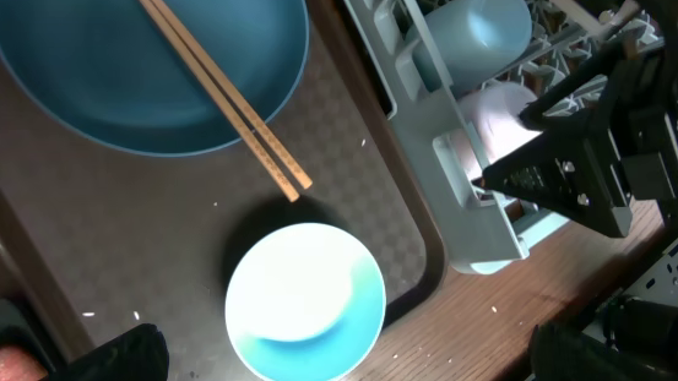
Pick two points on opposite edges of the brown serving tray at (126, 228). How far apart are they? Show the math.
Real span ≈ 30.6 cm
Edges: (5, 244), (369, 84)
Span in the image = √((369 - 5)² + (244 - 84)²) = 398 px
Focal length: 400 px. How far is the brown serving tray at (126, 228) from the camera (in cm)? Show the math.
Depth = focal length · real span / span in the image = 400 · 30.6 / 398 = 30.8 cm
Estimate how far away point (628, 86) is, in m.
0.184
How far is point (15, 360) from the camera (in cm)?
25.4
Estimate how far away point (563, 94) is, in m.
0.255
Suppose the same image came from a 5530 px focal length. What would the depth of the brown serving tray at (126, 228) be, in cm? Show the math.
Depth = focal length · real span / span in the image = 5530 · 30.6 / 398 = 425.2 cm
